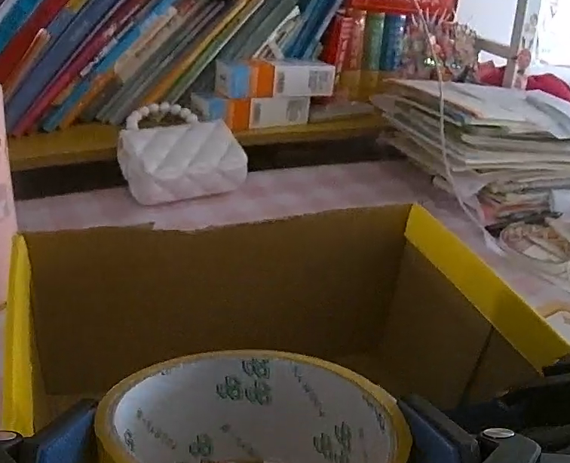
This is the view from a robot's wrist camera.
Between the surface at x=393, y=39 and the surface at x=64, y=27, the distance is 19.3 in.
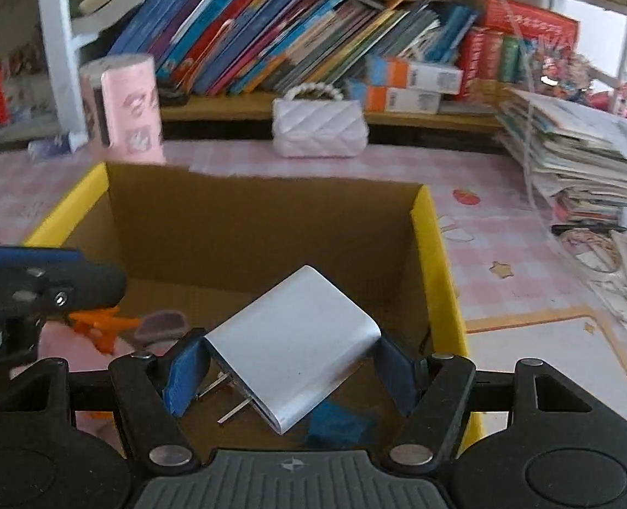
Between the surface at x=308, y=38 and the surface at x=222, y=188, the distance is 16.4 in.
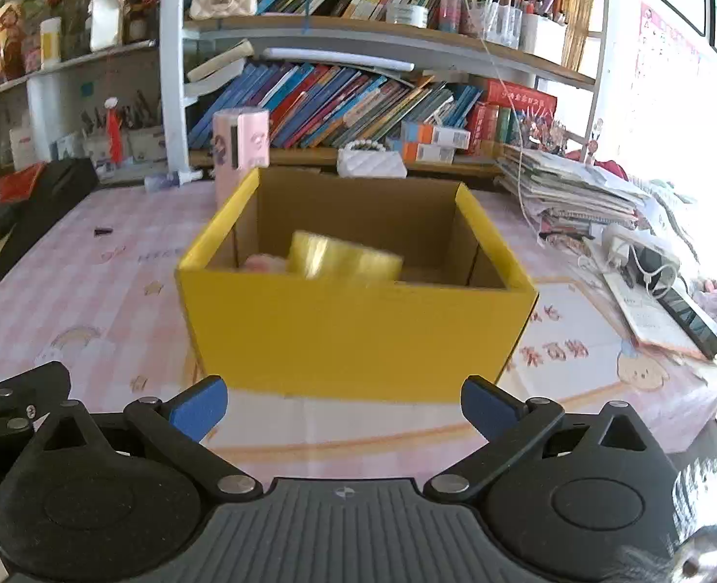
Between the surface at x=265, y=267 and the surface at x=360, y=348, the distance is 3.9 in.
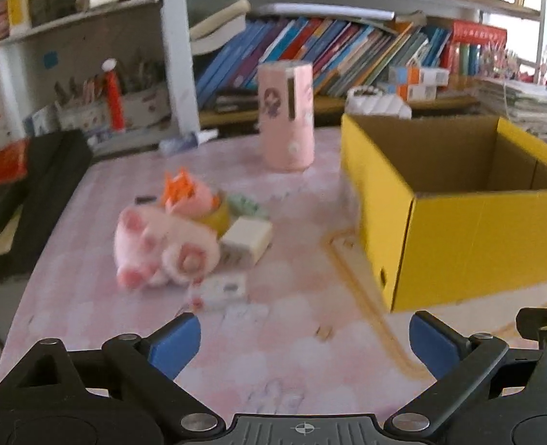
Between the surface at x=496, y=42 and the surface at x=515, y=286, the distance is 33.4 in.
